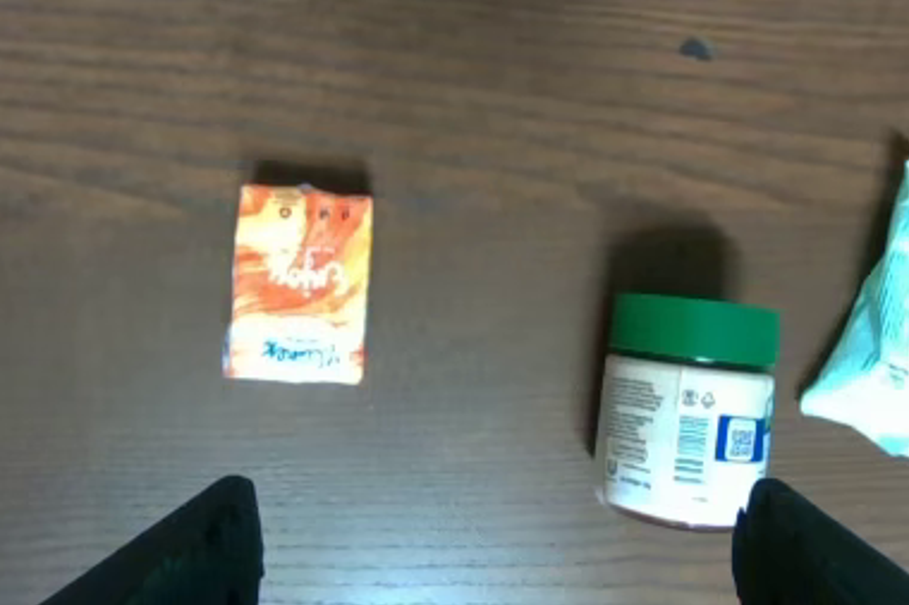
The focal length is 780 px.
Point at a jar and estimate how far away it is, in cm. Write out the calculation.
Pixel: (687, 393)
Opposite edges: (674, 524), (698, 300)
Span in the image = √((698 - 674)² + (524 - 300)²) = 225 px
Real span ≈ 8.2 cm
Depth = focal length · real span / span in the image = 780 · 8.2 / 225 = 28.4 cm
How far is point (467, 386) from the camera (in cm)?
33.5
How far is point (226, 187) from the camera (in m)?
0.323
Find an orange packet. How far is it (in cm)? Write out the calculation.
Pixel: (304, 225)
Opposite edges: (292, 381), (307, 188)
Span in the image = √((307 - 292)² + (381 - 188)²) = 194 px
Real span ≈ 7.4 cm
Depth = focal length · real span / span in the image = 780 · 7.4 / 194 = 29.8 cm
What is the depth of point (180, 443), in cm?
31.5
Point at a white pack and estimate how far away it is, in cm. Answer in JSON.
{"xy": [905, 374], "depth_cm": 33.9}
